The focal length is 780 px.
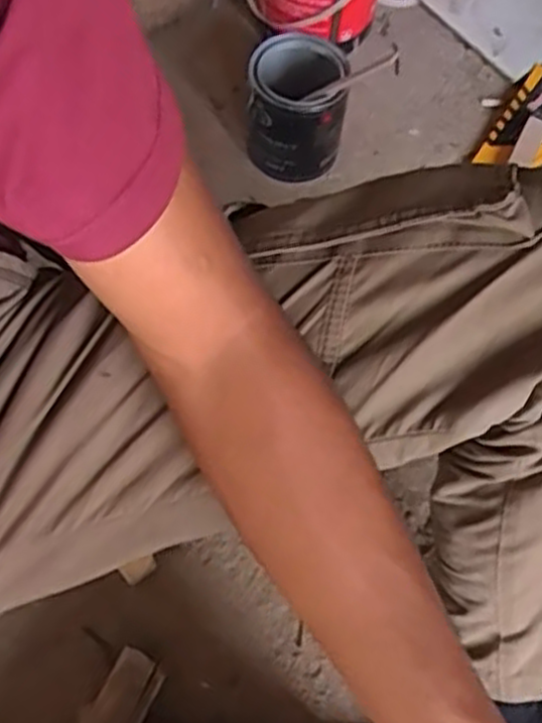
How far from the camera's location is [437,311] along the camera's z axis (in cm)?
38.2

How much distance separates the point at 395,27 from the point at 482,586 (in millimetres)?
756

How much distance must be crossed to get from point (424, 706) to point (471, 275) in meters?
0.193

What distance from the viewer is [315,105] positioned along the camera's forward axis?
789 millimetres

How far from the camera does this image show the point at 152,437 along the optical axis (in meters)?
0.433

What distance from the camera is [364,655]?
0.336 metres

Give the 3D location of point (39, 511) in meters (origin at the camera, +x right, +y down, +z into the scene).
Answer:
(-0.126, 0.082, 0.434)

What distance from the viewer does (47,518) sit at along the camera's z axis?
1.437ft

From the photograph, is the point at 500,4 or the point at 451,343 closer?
the point at 451,343

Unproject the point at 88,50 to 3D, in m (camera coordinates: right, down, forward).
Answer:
(-0.062, -0.105, 0.261)

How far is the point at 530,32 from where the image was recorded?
1000mm

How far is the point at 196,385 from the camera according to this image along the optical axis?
1.169 ft

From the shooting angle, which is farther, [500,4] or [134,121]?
[500,4]

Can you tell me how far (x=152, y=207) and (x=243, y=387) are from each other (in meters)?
0.091

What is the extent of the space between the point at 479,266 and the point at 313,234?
0.086 meters

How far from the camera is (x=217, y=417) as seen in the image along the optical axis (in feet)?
1.161

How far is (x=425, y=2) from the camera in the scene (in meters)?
1.001

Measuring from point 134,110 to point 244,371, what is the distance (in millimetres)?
121

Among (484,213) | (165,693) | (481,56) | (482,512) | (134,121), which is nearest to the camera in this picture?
(134,121)

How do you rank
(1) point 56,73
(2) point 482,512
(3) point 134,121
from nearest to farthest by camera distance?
(1) point 56,73
(3) point 134,121
(2) point 482,512

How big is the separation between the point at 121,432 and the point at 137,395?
0.074ft

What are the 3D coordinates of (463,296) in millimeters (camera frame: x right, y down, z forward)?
(94, -32, 378)
